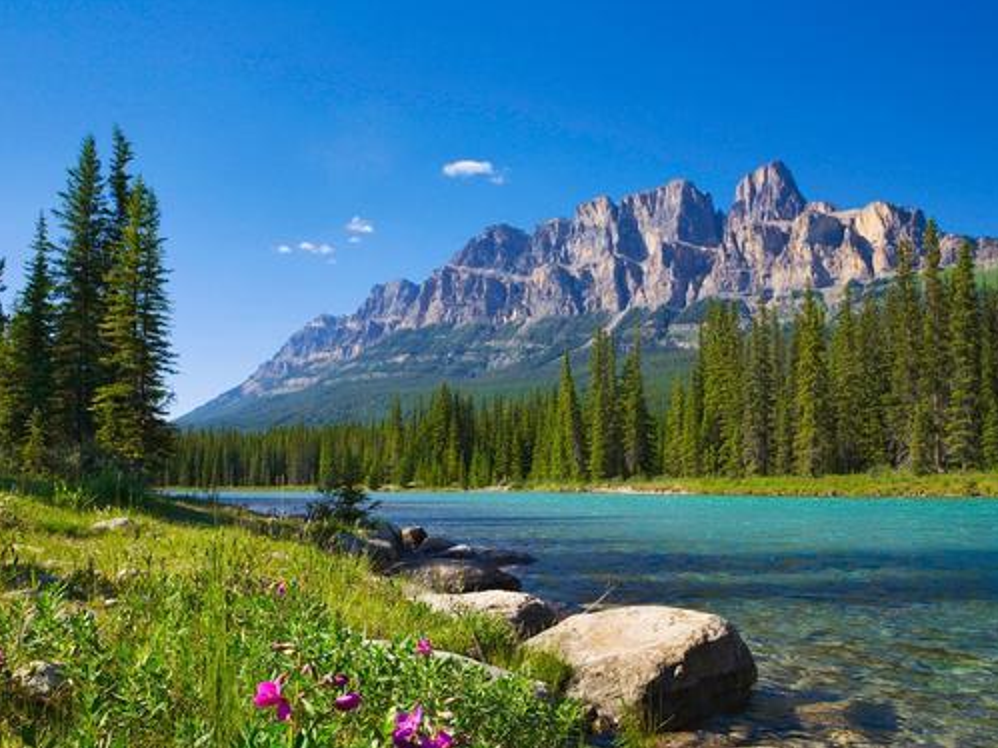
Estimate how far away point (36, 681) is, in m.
3.956
